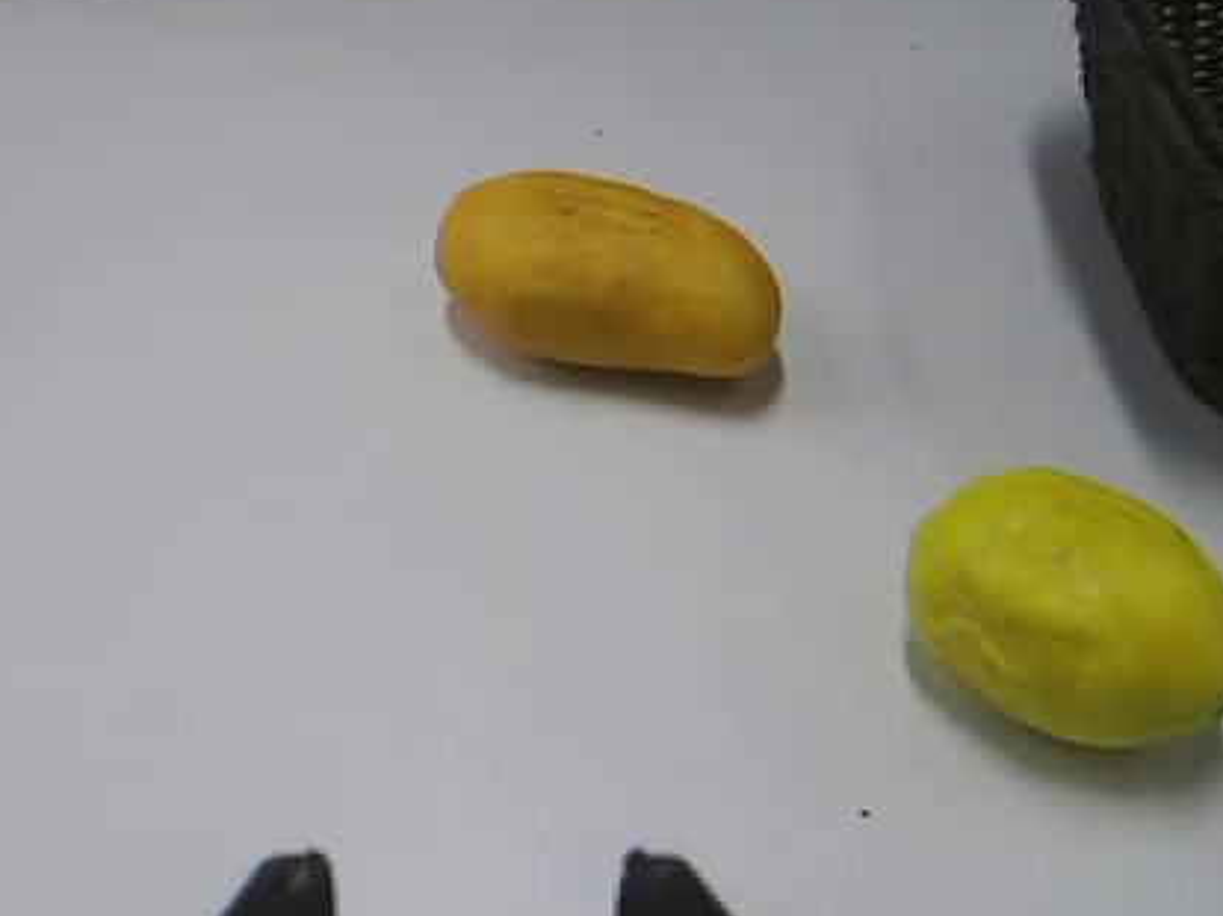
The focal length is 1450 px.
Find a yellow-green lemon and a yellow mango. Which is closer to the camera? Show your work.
Yellow-green lemon: pixel (1079, 607), depth ≈ 32.5 cm
Yellow mango: pixel (610, 276), depth ≈ 41.6 cm
Comparison: 32.5 < 41.6
Answer: yellow-green lemon
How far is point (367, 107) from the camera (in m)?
0.548
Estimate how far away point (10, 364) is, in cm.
47.3
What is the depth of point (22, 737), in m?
0.382
